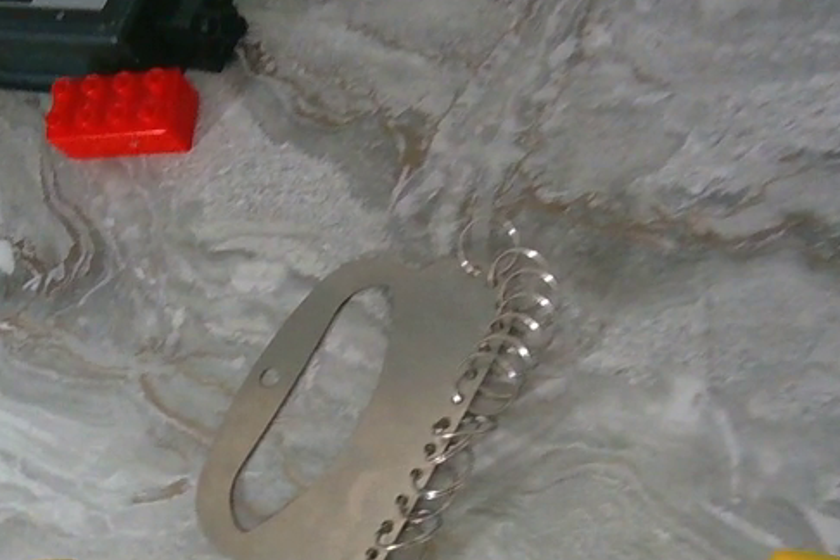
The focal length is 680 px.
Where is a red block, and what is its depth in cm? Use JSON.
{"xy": [128, 113], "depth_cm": 29.8}
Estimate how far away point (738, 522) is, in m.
0.210
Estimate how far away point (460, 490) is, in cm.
23.1
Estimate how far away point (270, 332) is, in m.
0.268
